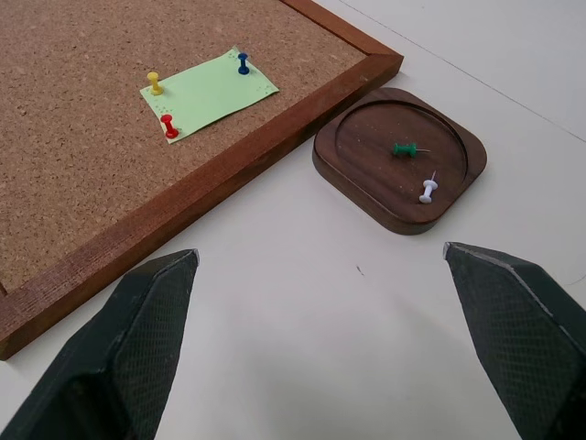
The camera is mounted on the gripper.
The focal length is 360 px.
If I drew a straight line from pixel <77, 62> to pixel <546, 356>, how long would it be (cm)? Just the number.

29.0

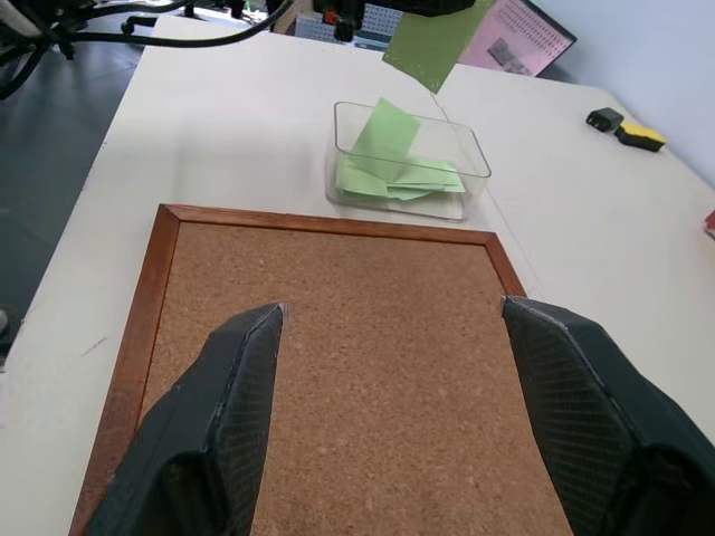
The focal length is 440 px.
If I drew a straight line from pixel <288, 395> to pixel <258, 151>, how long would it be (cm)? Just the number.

27.0

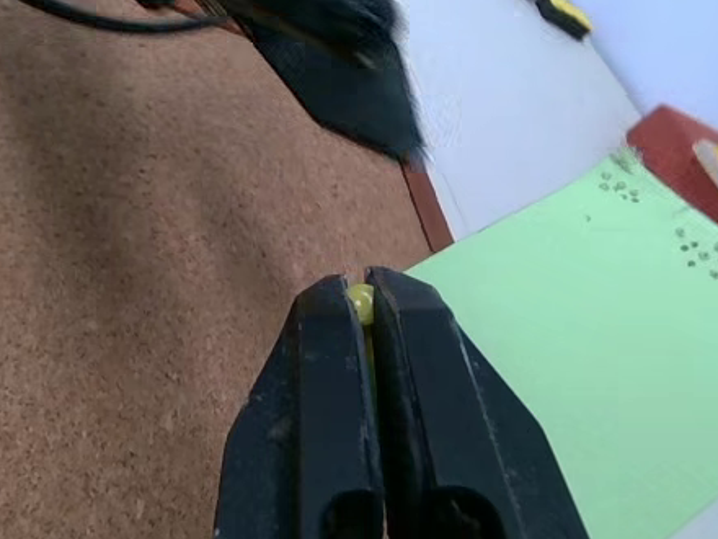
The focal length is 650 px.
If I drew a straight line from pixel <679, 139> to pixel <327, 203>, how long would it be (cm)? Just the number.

43.8

